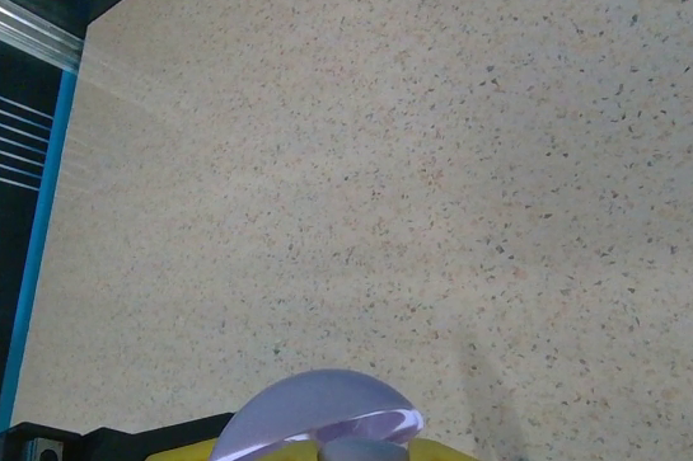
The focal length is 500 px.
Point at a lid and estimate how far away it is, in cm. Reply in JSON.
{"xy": [322, 405], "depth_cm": 10.1}
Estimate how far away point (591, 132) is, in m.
0.238
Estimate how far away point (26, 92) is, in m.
0.704
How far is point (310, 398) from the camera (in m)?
0.102
